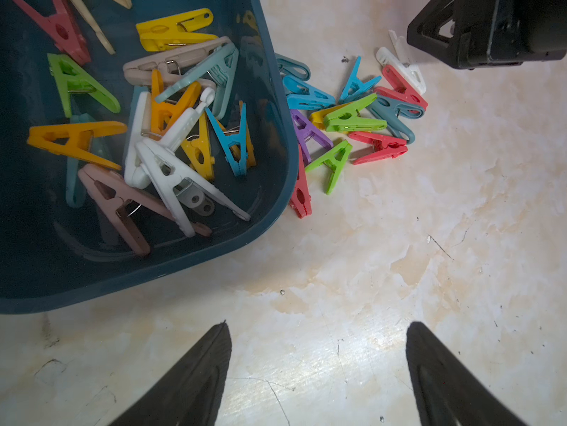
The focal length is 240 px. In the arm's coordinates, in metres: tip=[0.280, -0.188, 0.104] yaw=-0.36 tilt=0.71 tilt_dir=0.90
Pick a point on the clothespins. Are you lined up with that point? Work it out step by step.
Clothespins: pixel (171, 148)
Where the gripper would land if lowered vertically: (282, 301)
Error right in the image ≈ -0.075 m
Error up in the image ≈ 0.092 m
Image right, in the arm's axes = (cos(yaw), sin(yaw)) = (cos(-0.36), sin(-0.36)) = (0.936, -0.352)
Image up, in the arm's axes = (-sin(yaw), cos(yaw)) = (0.352, 0.936)
Move = error right × image right + error up × image up = -0.075 × (0.936, -0.352) + 0.092 × (0.352, 0.936) = (-0.038, 0.113) m
New position = tip + move = (0.280, -0.188) + (-0.038, 0.113) = (0.242, -0.075) m
Length of the move = √((-0.038)² + 0.113²) = 0.119 m
Lined up (within 0.02 m)? 0.119 ≥ 0.02, so no
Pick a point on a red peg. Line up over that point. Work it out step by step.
Red peg: pixel (401, 91)
Where the gripper would land if lowered vertically: (282, 301)
Error right in the image ≈ 0.111 m
Error up in the image ≈ 0.180 m
Image right, in the arm's axes = (cos(yaw), sin(yaw)) = (cos(-0.36), sin(-0.36)) = (0.936, -0.352)
Image up, in the arm's axes = (-sin(yaw), cos(yaw)) = (0.352, 0.936)
Move = error right × image right + error up × image up = 0.111 × (0.936, -0.352) + 0.180 × (0.352, 0.936) = (0.167, 0.129) m
New position = tip + move = (0.280, -0.188) + (0.167, 0.129) = (0.447, -0.059) m
Length of the move = √(0.167² + 0.129²) = 0.211 m
Already lined up (within 0.02 m)? 0.211 ≥ 0.02, so no
